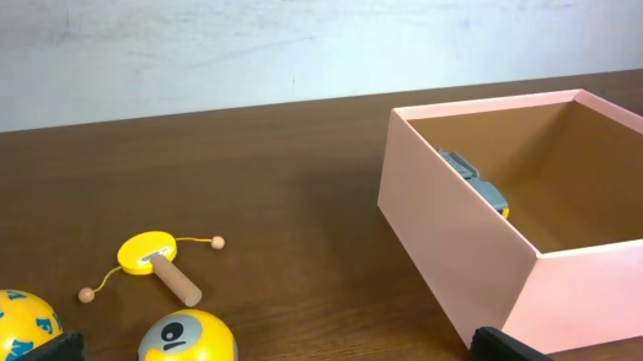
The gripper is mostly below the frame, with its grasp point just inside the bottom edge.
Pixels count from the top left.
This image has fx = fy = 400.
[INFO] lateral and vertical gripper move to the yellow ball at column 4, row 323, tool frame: Left 16 cm, then down 8 cm.
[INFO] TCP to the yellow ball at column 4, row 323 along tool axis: 10 cm.
